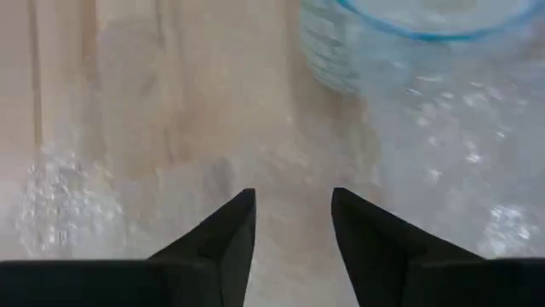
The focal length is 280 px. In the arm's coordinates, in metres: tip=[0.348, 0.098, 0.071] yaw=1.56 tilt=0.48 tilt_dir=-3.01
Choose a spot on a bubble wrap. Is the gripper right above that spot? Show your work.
Bubble wrap: at (453, 93)
Where the gripper would land: (297, 195)
Gap right in the image: about 0.101 m
Gap up in the image: about 0.066 m
Image right, in the arm's axes = (cos(yaw), sin(yaw)) = (cos(1.56), sin(1.56)) = (0.011, 1.000)
Image up, in the arm's axes = (-sin(yaw), cos(yaw)) = (-1.000, 0.011)
Move = gap right * image right + gap up * image up = 0.101 * (0.011, 1.000) + 0.066 * (-1.000, 0.011) = (-0.065, 0.102) m
Target = tip + move = (0.348, 0.098) + (-0.065, 0.102) = (0.283, 0.200) m
Distance to move = sqrt((-0.065)^2 + 0.102^2) = 0.121 m
Lined up (within 0.02 m)? 0.121 >= 0.02, so no
